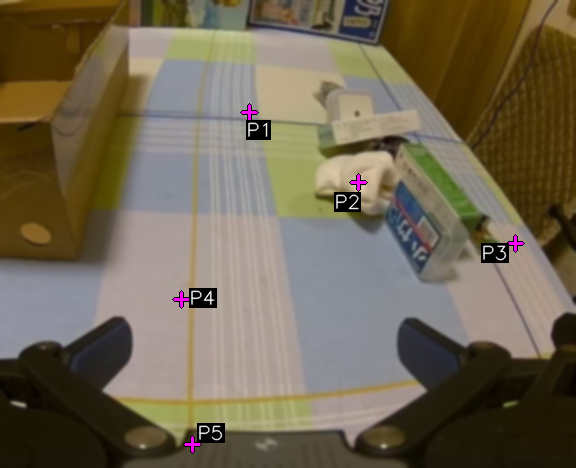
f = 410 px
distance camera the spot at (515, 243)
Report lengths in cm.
Approximately 42.0 cm.
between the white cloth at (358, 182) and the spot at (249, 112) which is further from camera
The spot at (249, 112).
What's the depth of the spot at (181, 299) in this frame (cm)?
Approximately 29.4 cm.
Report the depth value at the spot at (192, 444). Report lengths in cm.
Approximately 5.8 cm.
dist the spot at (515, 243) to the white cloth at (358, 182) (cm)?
Approximately 21.4 cm.
